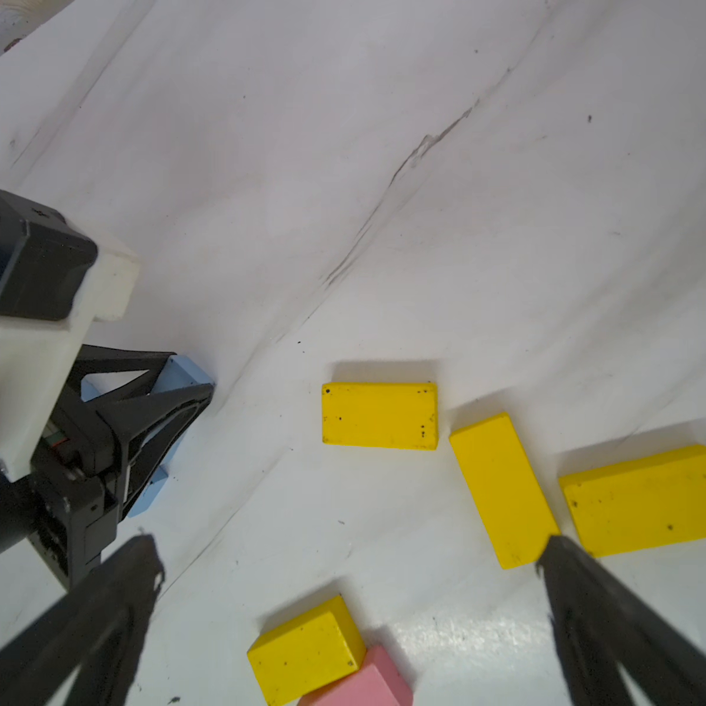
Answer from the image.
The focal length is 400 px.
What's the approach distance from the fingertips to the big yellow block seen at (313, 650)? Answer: 56 mm
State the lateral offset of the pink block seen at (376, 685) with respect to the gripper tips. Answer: Right: 15 mm
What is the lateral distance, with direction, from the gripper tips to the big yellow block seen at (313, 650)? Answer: Left: 18 mm
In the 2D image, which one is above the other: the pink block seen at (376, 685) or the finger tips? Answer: The finger tips
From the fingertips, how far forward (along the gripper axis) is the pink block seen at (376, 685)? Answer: 43 mm
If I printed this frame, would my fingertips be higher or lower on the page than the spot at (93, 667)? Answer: Higher
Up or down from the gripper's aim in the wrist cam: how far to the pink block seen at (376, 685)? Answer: Down: 146 mm
